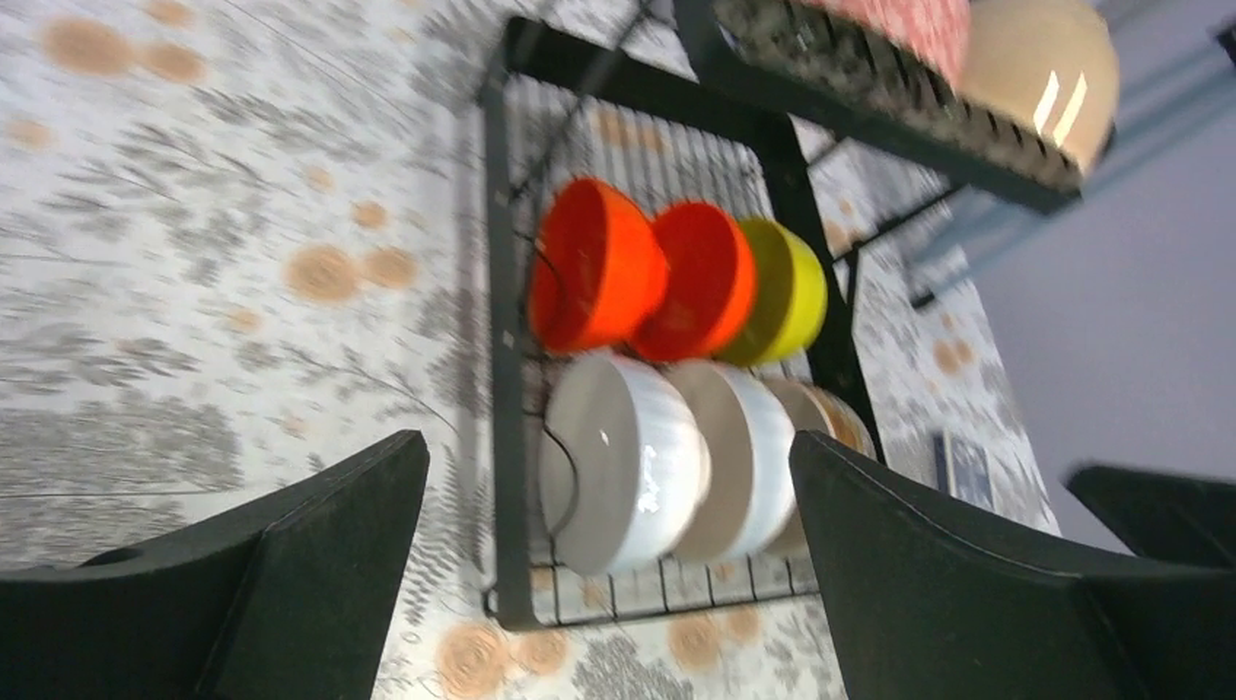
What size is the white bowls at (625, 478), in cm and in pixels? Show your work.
Real span ≈ 10.5 cm
Endpoints: (621, 357), (629, 569)
Apparent span = √((629 - 621)² + (569 - 357)²) = 212 px
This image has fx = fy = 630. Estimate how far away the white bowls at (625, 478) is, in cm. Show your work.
Depth = focal length · real span / apparent span = 630 · 10.5 / 212 = 31.2 cm
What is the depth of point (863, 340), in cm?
61.3
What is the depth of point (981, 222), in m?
0.630
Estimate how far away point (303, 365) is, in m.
0.351
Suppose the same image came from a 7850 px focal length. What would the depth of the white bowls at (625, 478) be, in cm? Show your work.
Depth = focal length · real span / apparent span = 7850 · 10.5 / 212 = 388.8 cm
